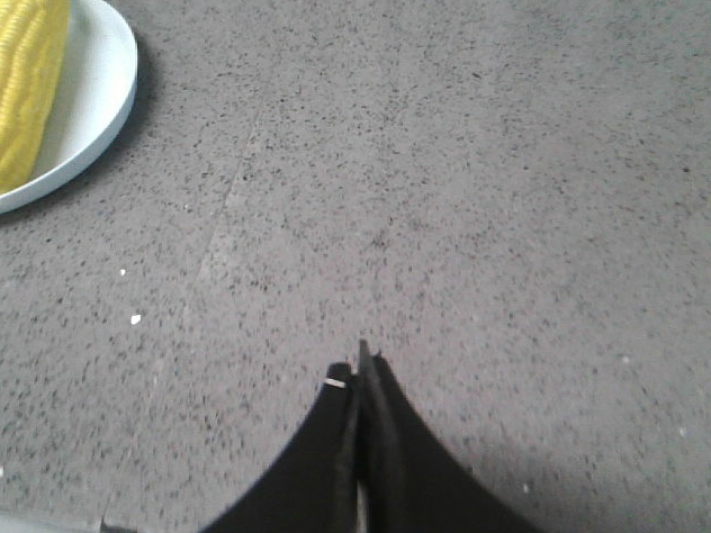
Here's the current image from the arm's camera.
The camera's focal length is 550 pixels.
Of point x=500, y=518 and point x=264, y=15, the more distant from the viewpoint is point x=264, y=15.
The range from the camera to point x=675, y=226 is 11 inches.
The distance from the camera to point x=627, y=384 is 9 inches.
